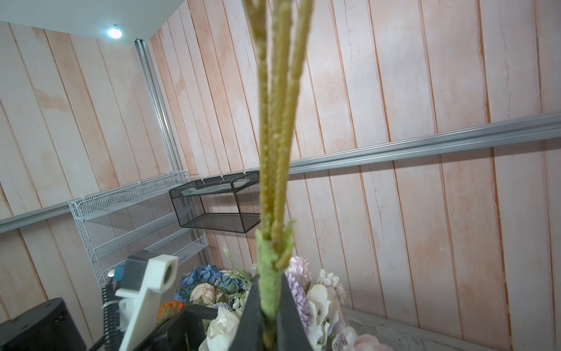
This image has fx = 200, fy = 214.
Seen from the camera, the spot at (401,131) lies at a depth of 39.2 cm.
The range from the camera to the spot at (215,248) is 85.8 cm.
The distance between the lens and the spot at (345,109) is 44.4 cm.
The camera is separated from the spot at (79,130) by 63.6 cm.
